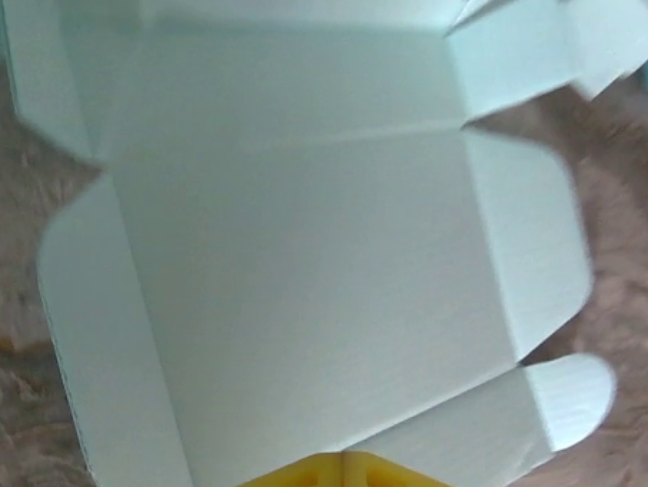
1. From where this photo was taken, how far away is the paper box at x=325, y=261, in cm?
19.0 centimeters
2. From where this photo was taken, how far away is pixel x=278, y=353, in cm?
17.7 centimeters
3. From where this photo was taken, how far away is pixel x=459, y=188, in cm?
22.7 centimeters
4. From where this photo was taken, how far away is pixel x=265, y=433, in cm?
17.0 centimeters
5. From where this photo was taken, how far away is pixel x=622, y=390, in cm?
26.5 centimeters
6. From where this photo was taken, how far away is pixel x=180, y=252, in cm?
16.5 centimeters
